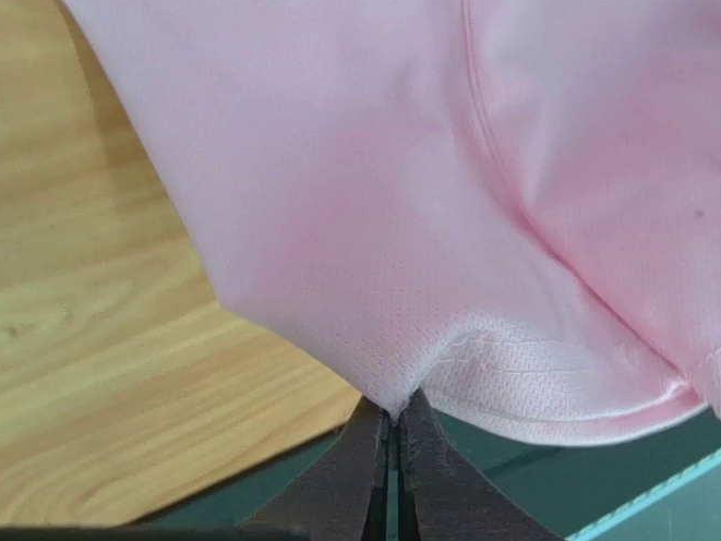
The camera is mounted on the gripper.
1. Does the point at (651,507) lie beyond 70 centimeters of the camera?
No.
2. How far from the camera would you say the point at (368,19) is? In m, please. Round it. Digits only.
0.21
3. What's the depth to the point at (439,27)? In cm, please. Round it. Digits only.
22
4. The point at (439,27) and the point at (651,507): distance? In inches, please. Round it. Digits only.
11
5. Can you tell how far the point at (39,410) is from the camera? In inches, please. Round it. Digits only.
9
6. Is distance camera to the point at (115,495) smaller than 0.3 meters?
Yes.
